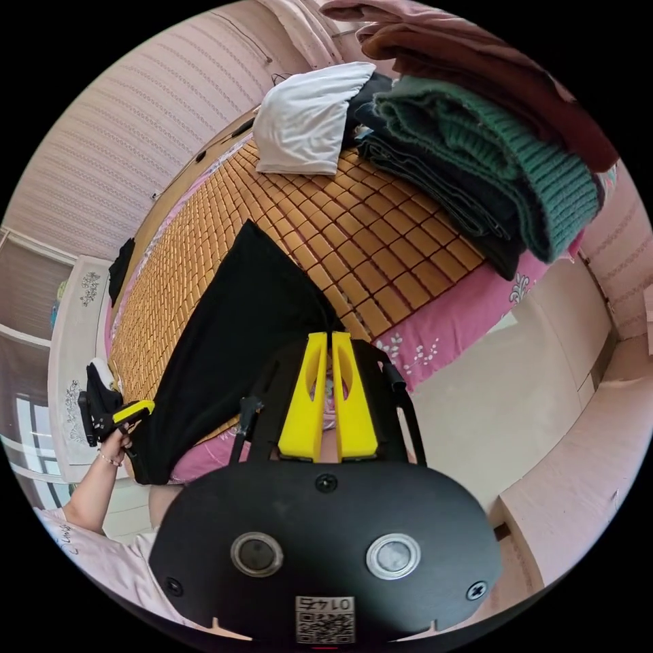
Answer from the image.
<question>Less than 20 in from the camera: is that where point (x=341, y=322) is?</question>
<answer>Yes</answer>
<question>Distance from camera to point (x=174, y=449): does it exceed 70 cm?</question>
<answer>No</answer>
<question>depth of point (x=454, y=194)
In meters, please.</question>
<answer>0.122 m</answer>
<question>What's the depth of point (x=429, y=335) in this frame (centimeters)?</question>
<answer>16.5 cm</answer>
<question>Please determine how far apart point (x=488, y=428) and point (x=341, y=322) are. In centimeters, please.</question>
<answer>72.1 cm</answer>
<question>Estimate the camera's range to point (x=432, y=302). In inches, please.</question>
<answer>6.4 in</answer>
